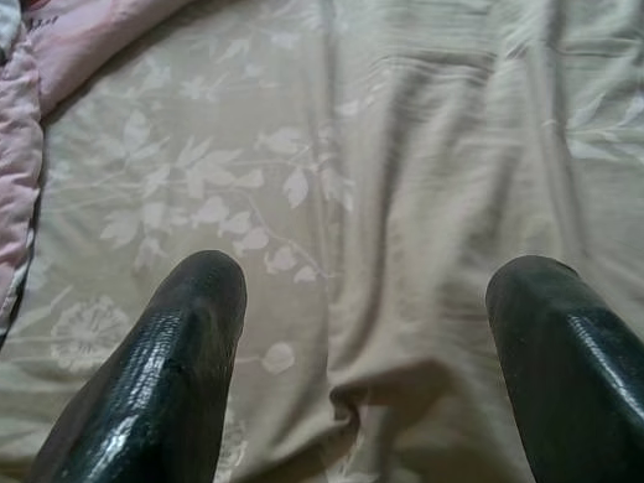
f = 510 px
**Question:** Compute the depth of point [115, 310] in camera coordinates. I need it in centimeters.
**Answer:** 37.1 centimeters.

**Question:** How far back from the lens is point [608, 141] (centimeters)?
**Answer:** 39.4 centimeters.

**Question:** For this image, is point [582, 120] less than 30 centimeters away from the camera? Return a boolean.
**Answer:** False

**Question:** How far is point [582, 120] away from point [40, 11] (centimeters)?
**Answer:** 54.4 centimeters.

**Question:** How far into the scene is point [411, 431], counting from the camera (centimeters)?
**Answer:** 30.8 centimeters.

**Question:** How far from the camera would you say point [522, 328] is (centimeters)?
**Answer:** 8.8 centimeters.

